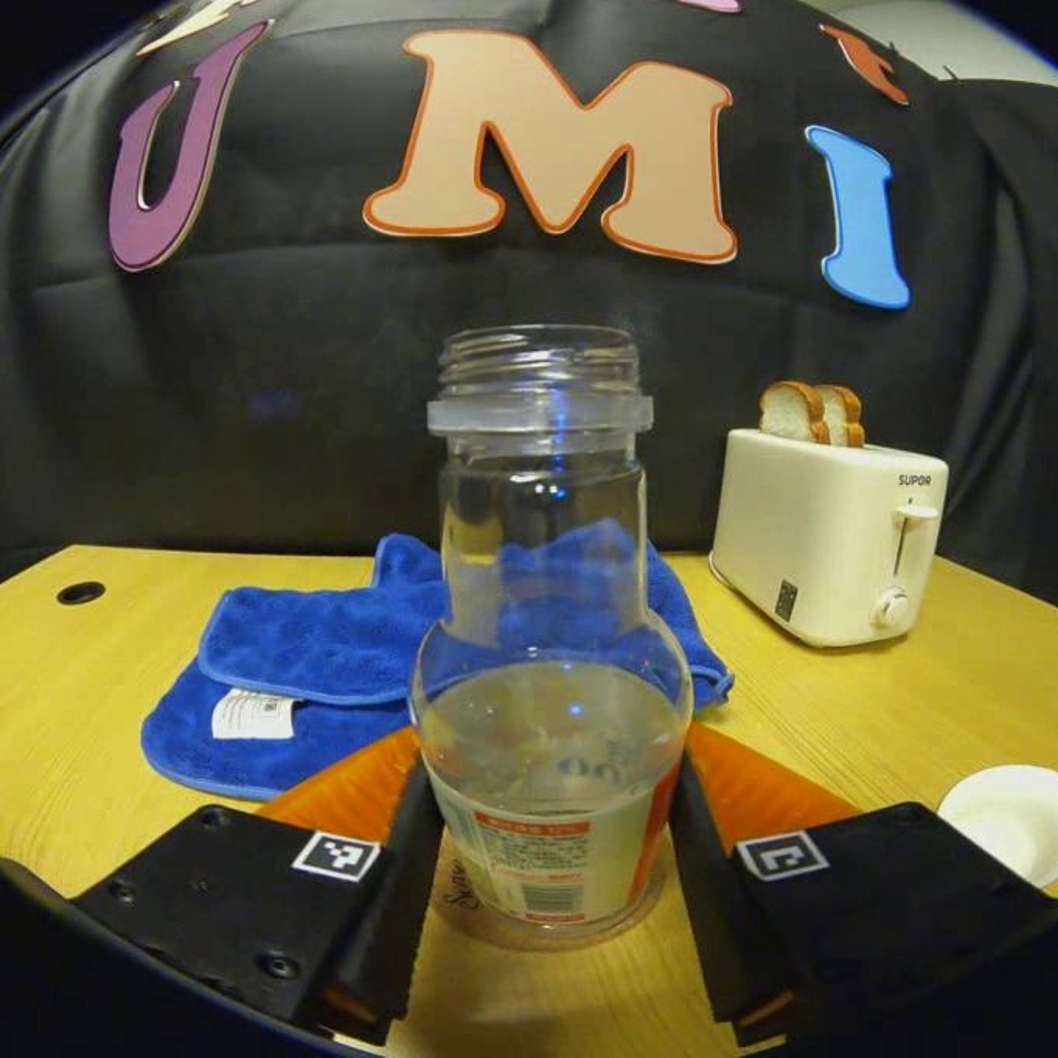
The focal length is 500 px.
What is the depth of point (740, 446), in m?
0.417
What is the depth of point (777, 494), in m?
0.348
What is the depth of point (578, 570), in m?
0.082
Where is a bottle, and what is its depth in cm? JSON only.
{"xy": [549, 698], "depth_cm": 8.1}
